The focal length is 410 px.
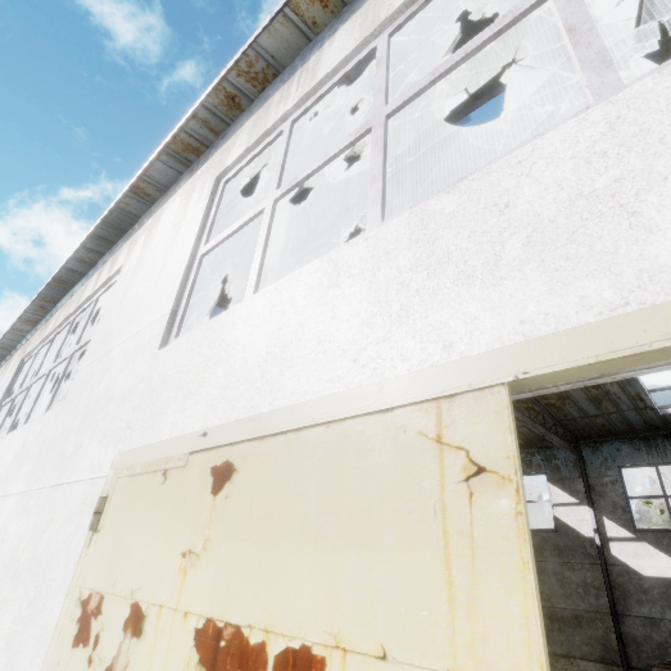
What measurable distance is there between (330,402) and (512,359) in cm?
75

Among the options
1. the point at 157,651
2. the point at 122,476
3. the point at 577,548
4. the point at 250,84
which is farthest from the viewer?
the point at 577,548

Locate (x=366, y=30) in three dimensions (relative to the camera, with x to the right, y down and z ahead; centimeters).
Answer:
(25, -241, 314)

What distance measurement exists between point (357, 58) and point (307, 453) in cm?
311

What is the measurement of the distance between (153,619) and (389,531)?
1.37 metres

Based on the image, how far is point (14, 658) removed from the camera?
2932 mm

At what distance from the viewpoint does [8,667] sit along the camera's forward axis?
9.67 feet

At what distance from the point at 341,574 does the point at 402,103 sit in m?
2.45

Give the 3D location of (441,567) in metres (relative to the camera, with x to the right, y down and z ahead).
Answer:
(0.28, 0.61, 1.09)

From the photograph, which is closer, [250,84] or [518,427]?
[250,84]

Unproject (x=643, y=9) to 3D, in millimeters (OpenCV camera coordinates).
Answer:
(2931, -3103, 3649)

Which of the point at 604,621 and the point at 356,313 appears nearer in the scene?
the point at 356,313

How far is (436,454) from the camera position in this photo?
48.4 inches

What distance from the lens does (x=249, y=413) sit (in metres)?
2.11

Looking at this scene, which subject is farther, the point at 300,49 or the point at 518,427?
the point at 518,427

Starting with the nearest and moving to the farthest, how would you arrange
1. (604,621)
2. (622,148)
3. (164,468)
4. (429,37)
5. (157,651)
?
1. (622,148)
2. (157,651)
3. (164,468)
4. (429,37)
5. (604,621)

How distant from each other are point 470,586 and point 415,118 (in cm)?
501

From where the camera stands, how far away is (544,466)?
52.2 feet

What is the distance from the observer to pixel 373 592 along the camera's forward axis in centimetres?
121

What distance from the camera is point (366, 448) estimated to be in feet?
4.70

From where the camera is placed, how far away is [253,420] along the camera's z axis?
2.00 metres

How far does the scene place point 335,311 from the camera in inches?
76.5

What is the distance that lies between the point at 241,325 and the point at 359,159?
3.74 metres
